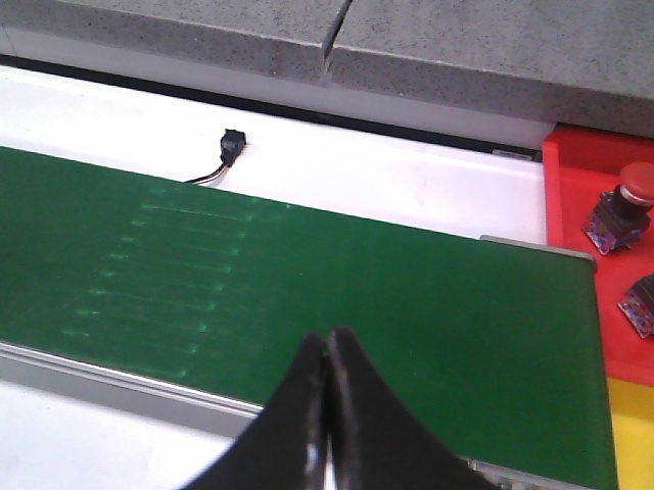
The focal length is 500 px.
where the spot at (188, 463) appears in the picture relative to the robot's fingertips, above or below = below
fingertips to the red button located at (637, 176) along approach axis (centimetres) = 27.7
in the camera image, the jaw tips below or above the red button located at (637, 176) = below
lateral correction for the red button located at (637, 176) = right
